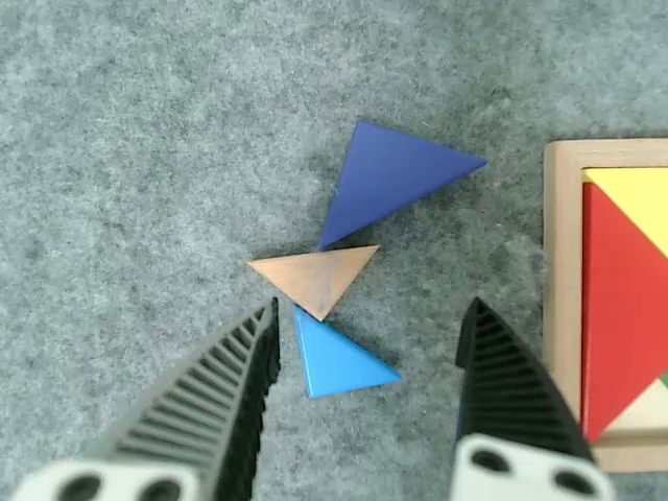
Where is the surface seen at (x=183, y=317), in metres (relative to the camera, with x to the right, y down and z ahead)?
(-0.055, 0.024, 0.173)

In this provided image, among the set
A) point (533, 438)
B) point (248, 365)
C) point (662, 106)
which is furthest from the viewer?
point (662, 106)

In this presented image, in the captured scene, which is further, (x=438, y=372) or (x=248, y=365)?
(x=438, y=372)

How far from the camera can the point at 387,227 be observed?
0.17 meters

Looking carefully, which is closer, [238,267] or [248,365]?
[248,365]

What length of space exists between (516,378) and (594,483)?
0.03 meters

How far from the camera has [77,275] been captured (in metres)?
0.17

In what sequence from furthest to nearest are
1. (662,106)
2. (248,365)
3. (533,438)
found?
(662,106)
(248,365)
(533,438)

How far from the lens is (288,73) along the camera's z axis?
0.558ft

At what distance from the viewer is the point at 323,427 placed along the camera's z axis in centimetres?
17.5

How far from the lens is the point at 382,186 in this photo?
163 mm

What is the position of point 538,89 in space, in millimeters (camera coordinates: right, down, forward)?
(74, -59, 170)

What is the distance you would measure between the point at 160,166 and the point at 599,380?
17.4 cm

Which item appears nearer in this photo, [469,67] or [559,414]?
[559,414]

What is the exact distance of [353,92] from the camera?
0.17 meters

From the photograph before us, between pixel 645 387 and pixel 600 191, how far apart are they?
0.07m

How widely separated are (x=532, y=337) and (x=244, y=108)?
13.5 cm

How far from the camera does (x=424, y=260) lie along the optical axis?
0.566 ft

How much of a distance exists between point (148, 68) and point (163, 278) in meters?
0.08

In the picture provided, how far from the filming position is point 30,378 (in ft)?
0.57

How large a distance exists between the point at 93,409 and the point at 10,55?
13.2cm

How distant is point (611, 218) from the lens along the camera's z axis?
6.51 inches

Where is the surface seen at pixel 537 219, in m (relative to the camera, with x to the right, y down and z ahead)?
(0.074, -0.012, 0.172)
